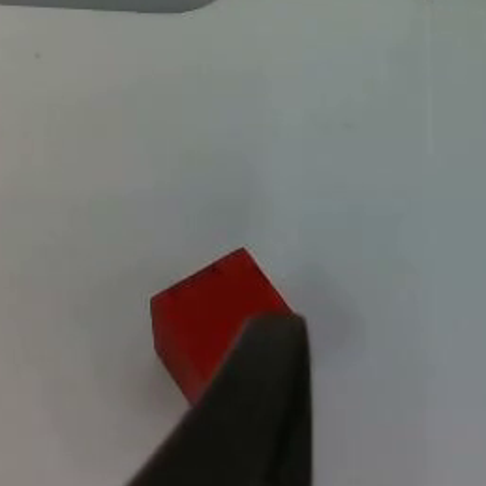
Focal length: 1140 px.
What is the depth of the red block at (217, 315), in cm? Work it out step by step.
Real size: about 6.2 cm
Endpoints: (161, 358), (266, 279)
Apparent size = sqrt((266 - 161)^2 + (358 - 279)^2) = 131 px
Depth = focal length * real size / apparent size = 1140 * 6.2 / 131 = 54.0 cm
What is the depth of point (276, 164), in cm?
63.2
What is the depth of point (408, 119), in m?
0.66
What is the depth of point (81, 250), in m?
0.58
